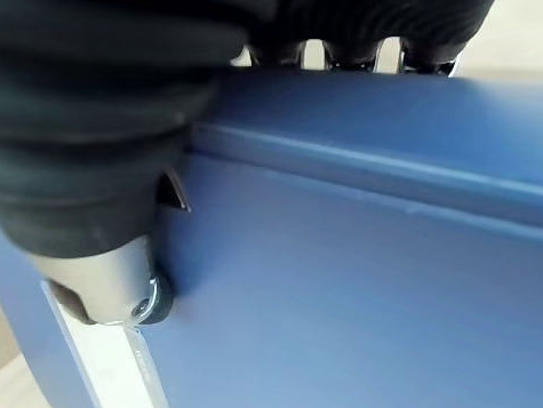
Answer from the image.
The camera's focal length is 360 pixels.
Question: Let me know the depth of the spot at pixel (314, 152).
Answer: 0.07 m

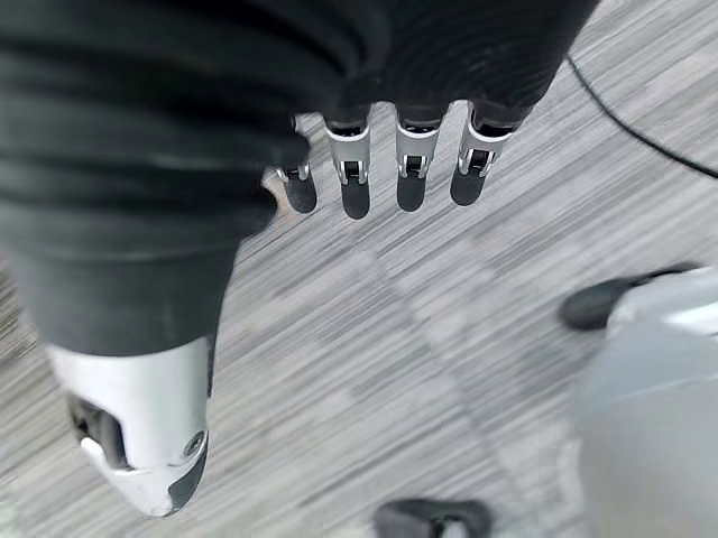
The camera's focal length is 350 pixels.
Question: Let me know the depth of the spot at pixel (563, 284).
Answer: 0.57 m

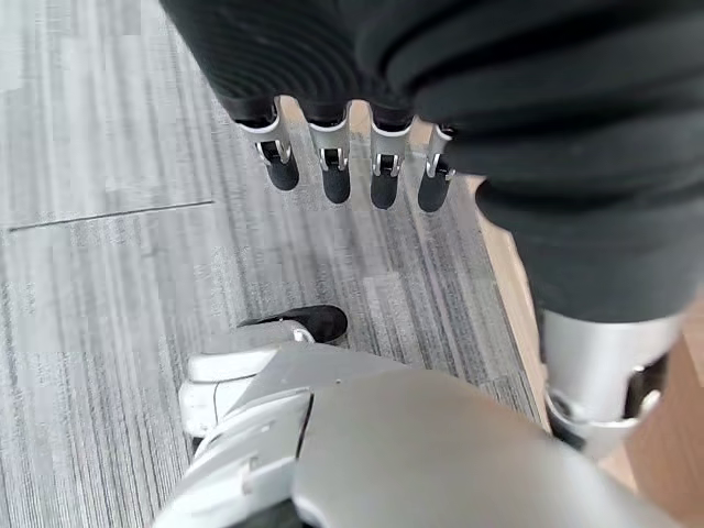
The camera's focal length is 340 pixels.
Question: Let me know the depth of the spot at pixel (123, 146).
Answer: 0.59 m

